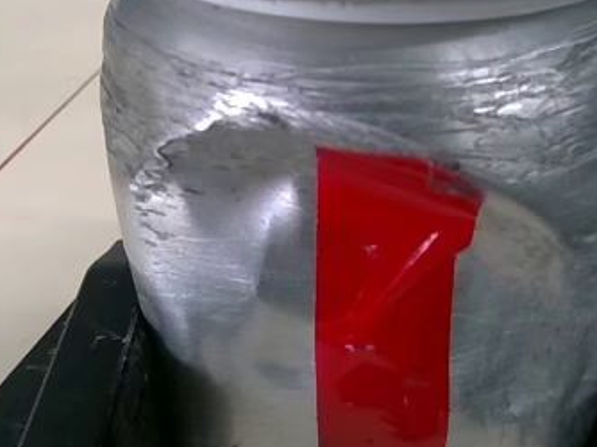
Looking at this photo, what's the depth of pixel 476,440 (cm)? 6 centimeters
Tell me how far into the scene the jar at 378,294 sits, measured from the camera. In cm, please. 6 centimeters
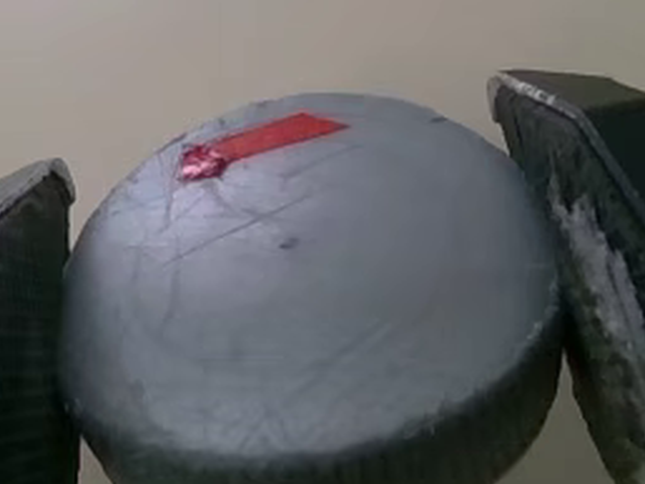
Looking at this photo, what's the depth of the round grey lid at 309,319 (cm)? 8 centimeters
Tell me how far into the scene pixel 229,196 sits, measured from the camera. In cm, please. 9 centimeters
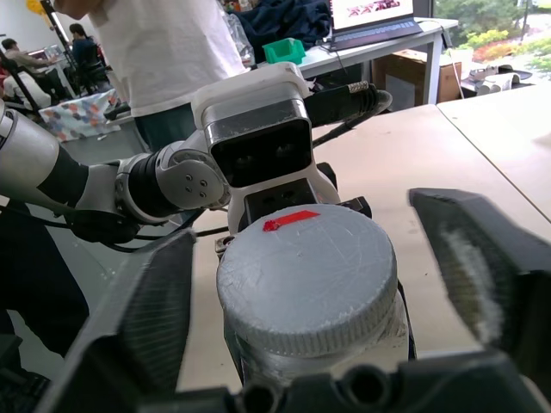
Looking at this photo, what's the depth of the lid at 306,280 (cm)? 8 centimeters
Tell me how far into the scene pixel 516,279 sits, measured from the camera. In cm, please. 6 centimeters
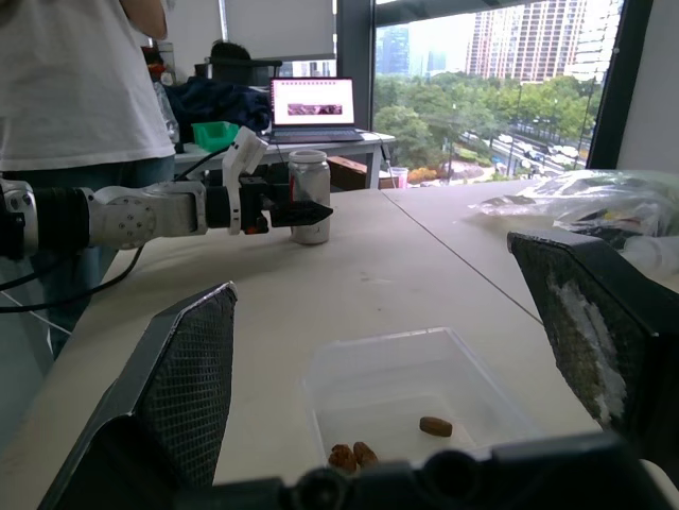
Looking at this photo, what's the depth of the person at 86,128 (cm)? 92 centimeters
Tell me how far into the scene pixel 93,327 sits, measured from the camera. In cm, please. 35 centimeters
